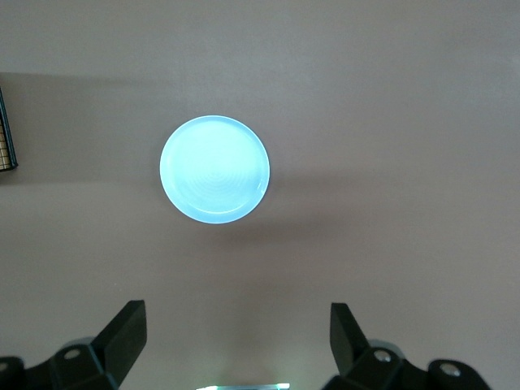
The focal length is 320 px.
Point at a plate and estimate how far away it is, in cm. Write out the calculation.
Location: (214, 170)
Edges: (160, 169), (269, 169)
Size in the image = 269 - 160 = 109 px
Actual size ≈ 18.5 cm
Distance = focal length · actual size / size in the image = 320 · 18.5 / 109 = 54.3 cm
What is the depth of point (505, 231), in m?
0.586
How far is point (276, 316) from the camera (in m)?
0.611
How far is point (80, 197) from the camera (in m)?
0.551
